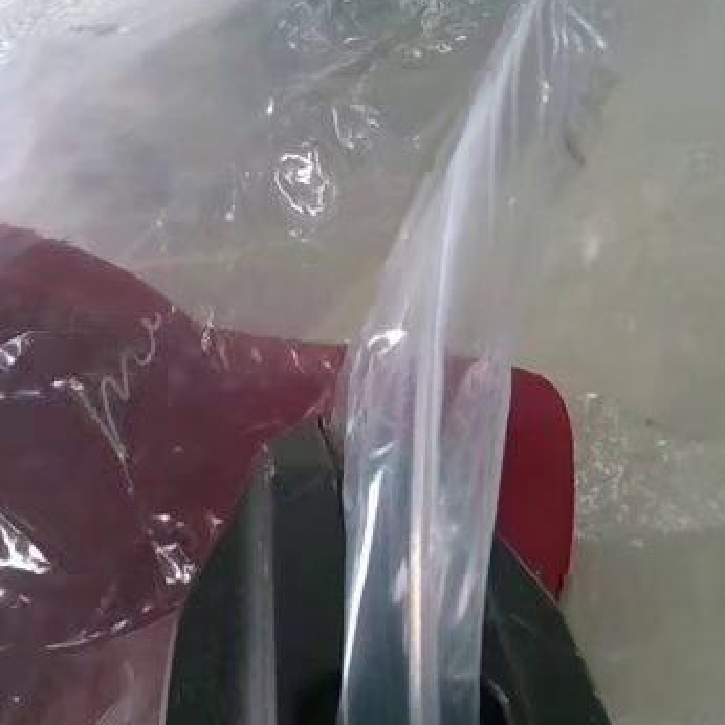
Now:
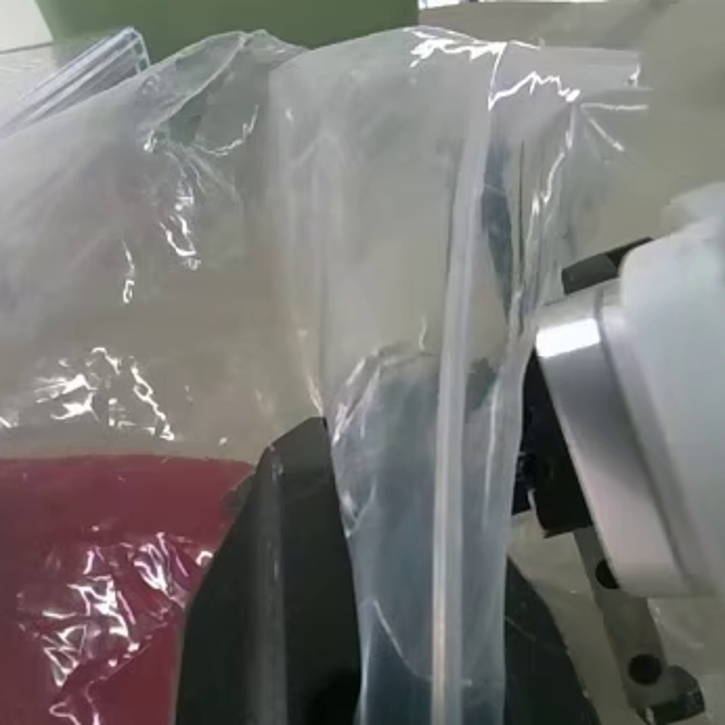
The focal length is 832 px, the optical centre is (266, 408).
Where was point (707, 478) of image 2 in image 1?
out of view
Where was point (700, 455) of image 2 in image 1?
out of view
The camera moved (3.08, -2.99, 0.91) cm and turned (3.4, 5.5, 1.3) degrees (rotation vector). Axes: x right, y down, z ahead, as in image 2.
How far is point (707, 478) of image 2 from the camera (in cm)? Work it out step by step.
Match in image 1: out of view, so can't triangulate
Depth by eye: about 9.4 cm
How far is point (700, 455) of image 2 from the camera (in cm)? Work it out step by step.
Match in image 1: out of view, so can't triangulate
Depth by eye: about 9.4 cm
